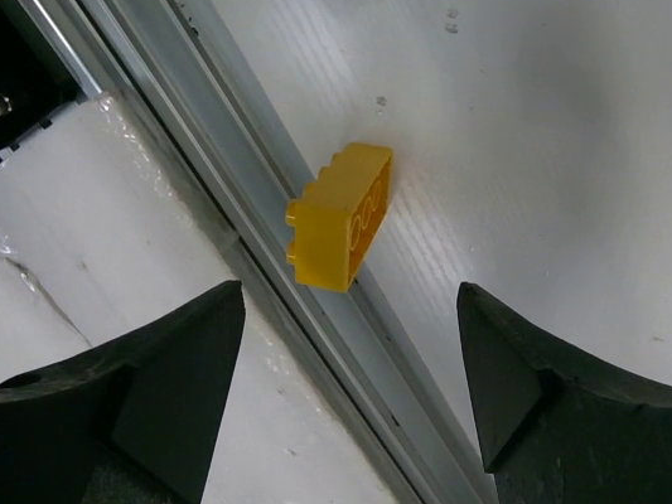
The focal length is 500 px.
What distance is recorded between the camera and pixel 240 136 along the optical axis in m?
0.240

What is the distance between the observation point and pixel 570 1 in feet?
0.524

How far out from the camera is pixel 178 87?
0.780 feet

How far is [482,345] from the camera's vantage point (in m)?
0.116

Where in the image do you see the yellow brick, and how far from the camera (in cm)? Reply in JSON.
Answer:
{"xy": [342, 218], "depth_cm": 15.8}

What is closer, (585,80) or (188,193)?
(585,80)

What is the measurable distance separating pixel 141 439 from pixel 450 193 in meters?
0.158

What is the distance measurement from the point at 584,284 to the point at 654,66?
0.307 feet

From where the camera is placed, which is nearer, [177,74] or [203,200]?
[177,74]

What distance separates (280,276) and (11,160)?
155mm

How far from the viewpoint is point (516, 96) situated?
181 mm

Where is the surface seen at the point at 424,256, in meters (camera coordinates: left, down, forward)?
(-0.041, 0.002, 0.229)

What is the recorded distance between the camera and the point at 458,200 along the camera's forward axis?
0.210m

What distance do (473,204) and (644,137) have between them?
6.9 centimetres

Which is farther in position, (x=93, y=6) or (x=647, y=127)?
(x=93, y=6)

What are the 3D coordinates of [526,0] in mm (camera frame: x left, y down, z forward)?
(-66, -88, 164)

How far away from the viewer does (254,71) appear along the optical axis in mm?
209

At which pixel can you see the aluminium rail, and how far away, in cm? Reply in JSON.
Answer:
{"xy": [180, 95], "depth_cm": 23.9}

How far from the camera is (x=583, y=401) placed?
0.207 ft
